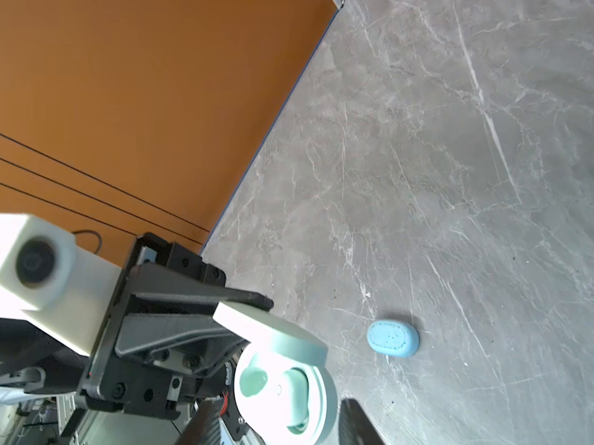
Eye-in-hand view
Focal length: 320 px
**Determine which is closer to the fingertips between the blue case near column 393, row 339 and the lid near column 271, row 332.**
the lid

